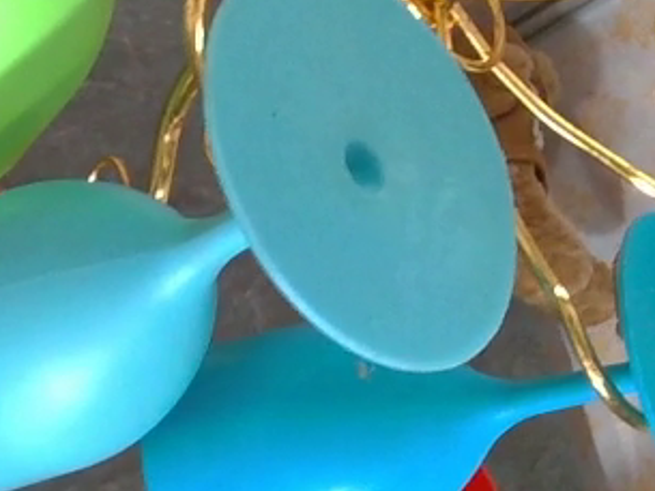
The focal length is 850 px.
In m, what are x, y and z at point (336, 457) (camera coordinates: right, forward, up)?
(0.002, 0.241, -0.061)

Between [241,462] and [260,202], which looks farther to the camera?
[241,462]

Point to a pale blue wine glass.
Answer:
(26, 335)

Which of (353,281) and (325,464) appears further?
(325,464)

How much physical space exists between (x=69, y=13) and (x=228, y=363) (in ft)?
0.402

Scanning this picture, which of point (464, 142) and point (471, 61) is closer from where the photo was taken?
point (464, 142)

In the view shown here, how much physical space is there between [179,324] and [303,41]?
0.074 meters

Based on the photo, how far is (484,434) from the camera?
0.239 m

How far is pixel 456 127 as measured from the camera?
0.551ft

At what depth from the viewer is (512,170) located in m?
0.718

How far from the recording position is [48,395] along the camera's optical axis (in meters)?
0.187

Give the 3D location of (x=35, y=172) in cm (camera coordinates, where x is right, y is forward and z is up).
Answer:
(-17.8, 49.9, 4.5)

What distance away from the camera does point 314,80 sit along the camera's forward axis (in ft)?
0.470

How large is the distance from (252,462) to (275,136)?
5.80 inches

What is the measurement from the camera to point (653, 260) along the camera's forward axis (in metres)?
0.211

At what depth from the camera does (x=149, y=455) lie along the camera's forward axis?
0.911 ft

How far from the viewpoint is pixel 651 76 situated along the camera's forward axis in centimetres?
84.5

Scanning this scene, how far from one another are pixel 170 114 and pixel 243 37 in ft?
0.605
